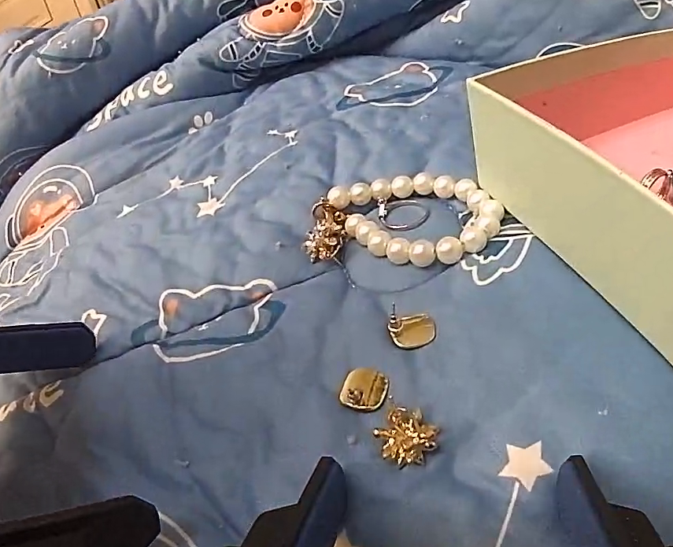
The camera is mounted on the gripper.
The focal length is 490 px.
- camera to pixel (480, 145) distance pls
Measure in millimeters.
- 175 mm
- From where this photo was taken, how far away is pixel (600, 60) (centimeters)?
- 17.1 cm
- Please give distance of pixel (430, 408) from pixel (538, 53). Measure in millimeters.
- 226 mm
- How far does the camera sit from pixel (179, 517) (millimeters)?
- 126 mm
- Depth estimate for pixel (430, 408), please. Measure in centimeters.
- 13.1 cm
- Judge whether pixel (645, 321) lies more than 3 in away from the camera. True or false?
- true
